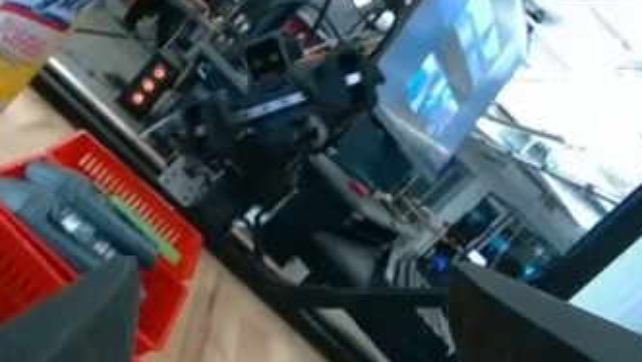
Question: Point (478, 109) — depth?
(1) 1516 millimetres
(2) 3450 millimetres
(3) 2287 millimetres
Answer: 1

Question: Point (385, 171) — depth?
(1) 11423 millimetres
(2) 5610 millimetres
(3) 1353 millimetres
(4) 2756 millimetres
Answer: 3

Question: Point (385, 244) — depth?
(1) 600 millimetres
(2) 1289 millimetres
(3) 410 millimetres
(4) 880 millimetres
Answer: 2

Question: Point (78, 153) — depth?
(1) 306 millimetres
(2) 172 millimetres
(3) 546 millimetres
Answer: 3

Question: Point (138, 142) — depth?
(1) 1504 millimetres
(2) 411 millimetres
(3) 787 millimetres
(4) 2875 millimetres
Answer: 3

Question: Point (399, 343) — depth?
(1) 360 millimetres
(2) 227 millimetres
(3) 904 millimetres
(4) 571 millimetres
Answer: 3

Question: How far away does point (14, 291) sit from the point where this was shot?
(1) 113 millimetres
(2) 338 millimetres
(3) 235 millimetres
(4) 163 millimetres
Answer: 2

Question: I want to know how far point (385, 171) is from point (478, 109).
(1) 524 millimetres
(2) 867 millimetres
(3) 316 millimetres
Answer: 3

